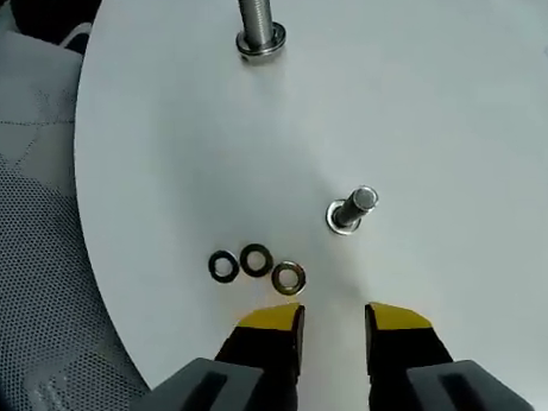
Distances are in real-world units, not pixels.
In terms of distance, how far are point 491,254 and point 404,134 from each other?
0.109 m

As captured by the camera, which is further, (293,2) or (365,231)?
(293,2)

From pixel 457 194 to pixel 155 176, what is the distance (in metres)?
0.211

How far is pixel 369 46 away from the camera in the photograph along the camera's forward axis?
0.161 m

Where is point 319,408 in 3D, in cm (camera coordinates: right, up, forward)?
(2.3, -13.8, 12.7)

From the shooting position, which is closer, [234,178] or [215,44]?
[234,178]

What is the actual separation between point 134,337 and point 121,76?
9.11 inches

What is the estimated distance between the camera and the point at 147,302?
0.502 feet

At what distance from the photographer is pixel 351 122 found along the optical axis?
0.500 feet

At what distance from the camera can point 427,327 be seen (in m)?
0.076

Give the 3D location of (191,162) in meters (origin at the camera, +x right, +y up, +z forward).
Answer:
(-0.057, 0.029, 0.163)

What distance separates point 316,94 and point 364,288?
131mm

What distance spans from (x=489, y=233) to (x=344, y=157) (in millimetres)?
120

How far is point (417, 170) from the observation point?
14.2cm

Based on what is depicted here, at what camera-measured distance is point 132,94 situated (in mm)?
184

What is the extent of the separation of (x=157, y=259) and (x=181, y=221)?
33 mm

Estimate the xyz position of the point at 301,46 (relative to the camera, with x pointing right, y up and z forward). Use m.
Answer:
(0.017, 0.125, 0.168)

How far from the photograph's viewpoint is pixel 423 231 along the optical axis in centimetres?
13.5

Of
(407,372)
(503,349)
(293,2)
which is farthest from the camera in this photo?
(293,2)

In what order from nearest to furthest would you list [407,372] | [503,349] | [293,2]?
1. [407,372]
2. [503,349]
3. [293,2]

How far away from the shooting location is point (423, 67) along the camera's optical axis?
152 millimetres

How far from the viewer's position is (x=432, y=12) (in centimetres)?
16.1

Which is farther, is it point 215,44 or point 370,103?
point 215,44
